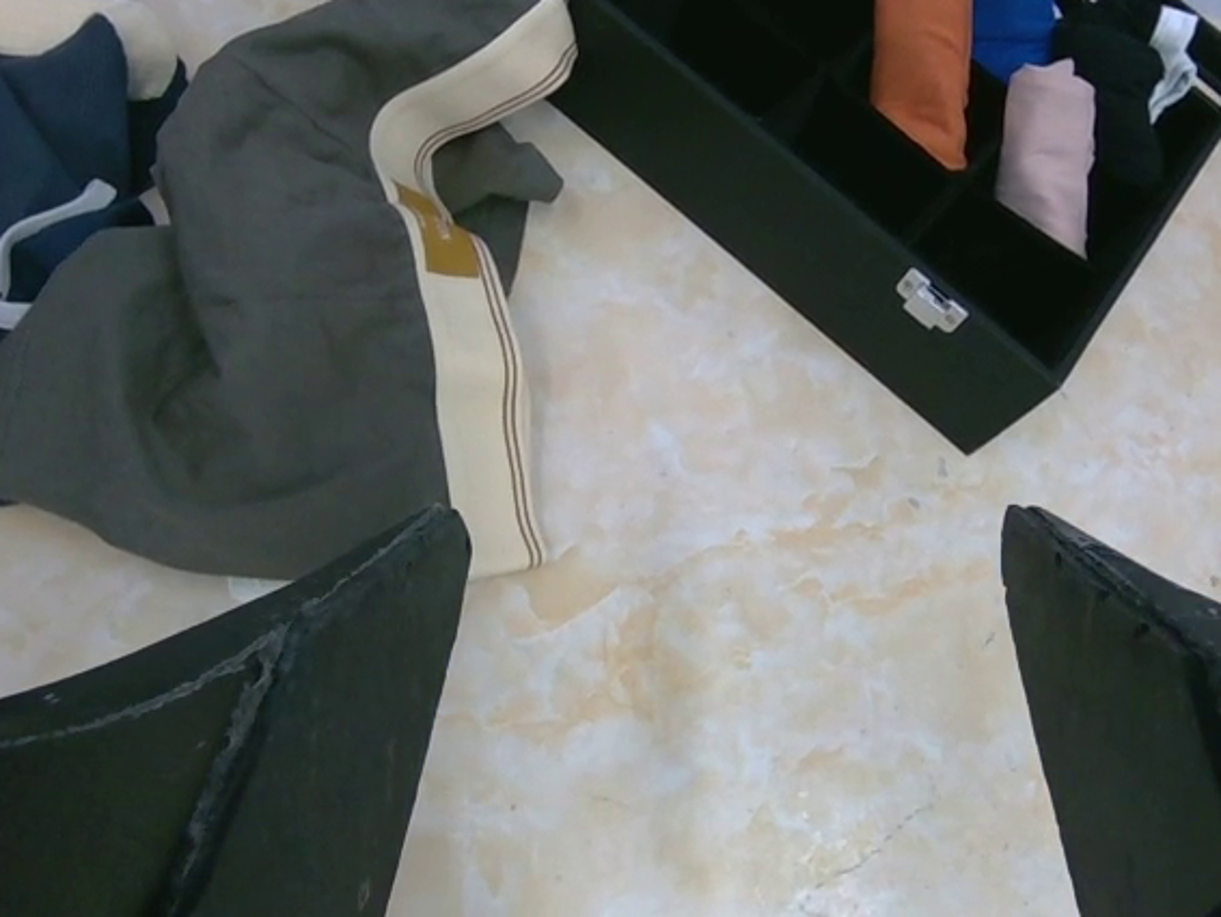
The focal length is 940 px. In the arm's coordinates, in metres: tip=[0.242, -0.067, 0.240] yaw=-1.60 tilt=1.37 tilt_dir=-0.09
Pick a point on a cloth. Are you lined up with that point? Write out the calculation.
Cloth: pixel (249, 391)
Where the gripper would land if it went straight down: (551, 740)
Gap right in the picture ≈ -0.114 m
Gap up in the picture ≈ 0.091 m
Picture right, in the arm's axes = (cos(yaw), sin(yaw)) = (cos(-1.60), sin(-1.60)) = (-0.029, -1.000)
Picture up, in the arm's axes = (-sin(yaw), cos(yaw)) = (1.000, -0.029)
Move = gap right × picture right + gap up × picture up = -0.114 × (-0.029, -1.000) + 0.091 × (1.000, -0.029) = (0.094, 0.111) m
New position = tip + move = (0.242, -0.067) + (0.094, 0.111) = (0.336, 0.044) m
Distance to move = √(0.094² + 0.111²) = 0.145 m
Lined up (within 0.02 m)? 0.145 ≥ 0.02, so no
